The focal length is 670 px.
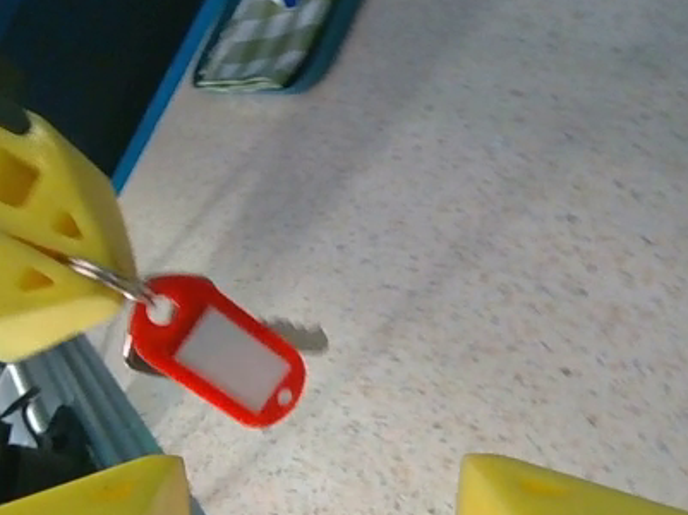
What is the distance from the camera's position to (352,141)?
1.536 ft

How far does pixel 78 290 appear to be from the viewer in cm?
13.2

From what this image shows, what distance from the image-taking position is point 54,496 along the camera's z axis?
0.077 m

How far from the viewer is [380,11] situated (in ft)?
1.658

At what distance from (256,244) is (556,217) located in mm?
242

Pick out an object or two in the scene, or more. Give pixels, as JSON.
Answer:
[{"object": "key", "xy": [307, 332]}, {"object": "keyring", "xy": [217, 352]}]

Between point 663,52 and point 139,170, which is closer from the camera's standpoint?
point 663,52

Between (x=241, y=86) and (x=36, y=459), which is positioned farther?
(x=241, y=86)

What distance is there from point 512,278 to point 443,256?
0.154ft

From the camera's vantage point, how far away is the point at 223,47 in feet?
2.142

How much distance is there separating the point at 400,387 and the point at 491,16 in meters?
0.234

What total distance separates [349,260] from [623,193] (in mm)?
171

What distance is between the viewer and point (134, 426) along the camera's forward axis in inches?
20.78

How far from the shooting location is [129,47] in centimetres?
75.9

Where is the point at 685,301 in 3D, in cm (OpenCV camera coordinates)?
(13.7, 1.7, 27.5)

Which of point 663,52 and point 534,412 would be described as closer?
point 534,412

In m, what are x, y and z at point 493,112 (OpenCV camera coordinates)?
(0.085, -0.083, 0.386)

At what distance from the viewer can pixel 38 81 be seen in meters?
0.713
